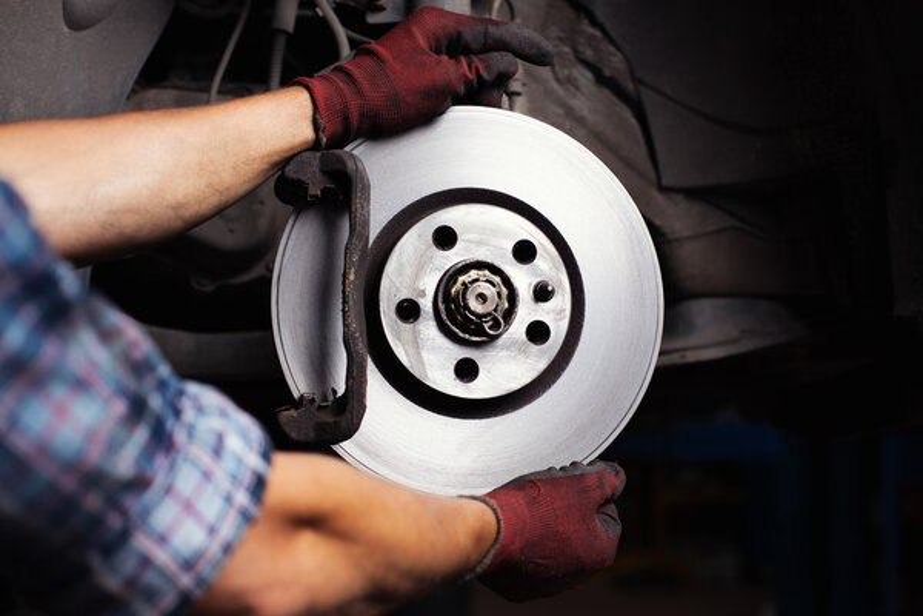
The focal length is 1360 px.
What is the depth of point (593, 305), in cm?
106.8
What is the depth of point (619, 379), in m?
1.059
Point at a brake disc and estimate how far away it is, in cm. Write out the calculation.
Position in the image: (479, 302)
Edge pixels: (368, 468), (580, 145)
Size in pixels = √((580 - 368)² + (468 - 145)²) = 386 px
True size ≈ 30.1 cm
Depth = focal length · true size / size in pixels = 1360 · 30.1 / 386 = 106.1 cm
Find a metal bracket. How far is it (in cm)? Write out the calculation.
Position in the image: (353, 196)
Edge pixels: (334, 150), (334, 442)
Size in pixels = 442 - 150 = 292 px
True size ≈ 21.7 cm
Depth = focal length · true size / size in pixels = 1360 · 21.7 / 292 = 101.1 cm
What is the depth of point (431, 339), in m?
1.043
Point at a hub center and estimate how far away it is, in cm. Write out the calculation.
Position in the image: (476, 301)
Edge pixels: (456, 264), (494, 339)
Size in pixels = √((494 - 456)² + (339 - 264)²) = 84 px
True size ≈ 6.5 cm
Depth = focal length · true size / size in pixels = 1360 · 6.5 / 84 = 105.2 cm
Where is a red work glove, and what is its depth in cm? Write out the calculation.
Position in the image: (420, 74)
Edge pixels: (316, 111), (537, 34)
Size in pixels = √((537 - 316)² + (111 - 34)²) = 234 px
True size ≈ 18.3 cm
Depth = focal length · true size / size in pixels = 1360 · 18.3 / 234 = 106.4 cm
